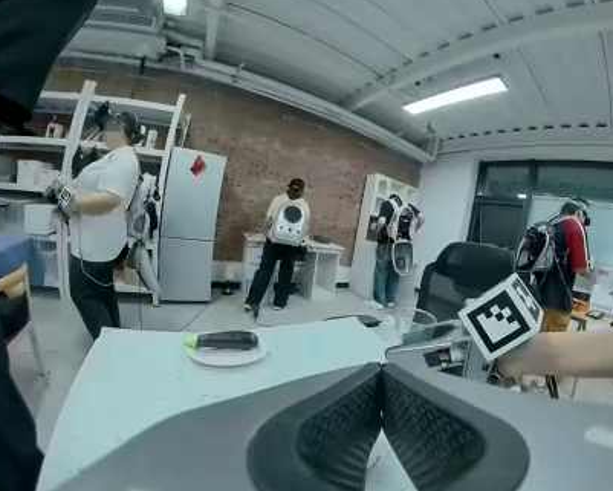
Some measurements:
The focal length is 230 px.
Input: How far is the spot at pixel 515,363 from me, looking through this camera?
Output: About 0.17 m.
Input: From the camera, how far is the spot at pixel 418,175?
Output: About 3.96 m.
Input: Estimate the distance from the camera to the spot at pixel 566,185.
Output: About 1.86 m.
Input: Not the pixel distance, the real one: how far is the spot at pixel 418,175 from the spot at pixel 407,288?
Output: About 2.21 m.
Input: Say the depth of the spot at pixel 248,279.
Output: About 2.69 m.
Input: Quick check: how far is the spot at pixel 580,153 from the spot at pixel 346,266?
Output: About 3.88 m.
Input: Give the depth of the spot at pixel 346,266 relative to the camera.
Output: About 3.71 m.
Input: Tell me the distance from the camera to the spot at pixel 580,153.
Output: About 1.50 m.
